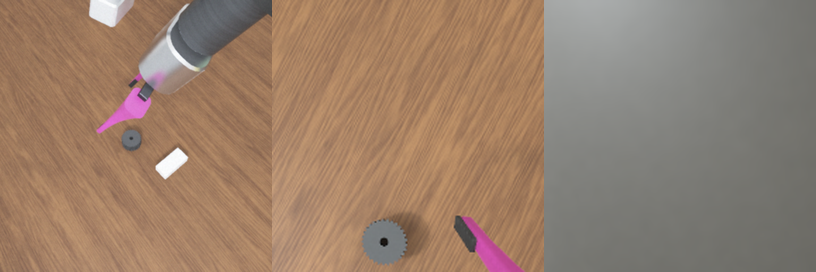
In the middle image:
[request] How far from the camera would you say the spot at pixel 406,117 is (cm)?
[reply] 27 centimeters
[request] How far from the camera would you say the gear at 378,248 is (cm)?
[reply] 23 centimeters
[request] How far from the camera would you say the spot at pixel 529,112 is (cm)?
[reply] 28 centimeters
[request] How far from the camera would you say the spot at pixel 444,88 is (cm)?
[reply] 28 centimeters
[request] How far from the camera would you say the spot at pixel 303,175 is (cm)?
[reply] 26 centimeters
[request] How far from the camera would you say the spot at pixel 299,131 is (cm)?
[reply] 27 centimeters
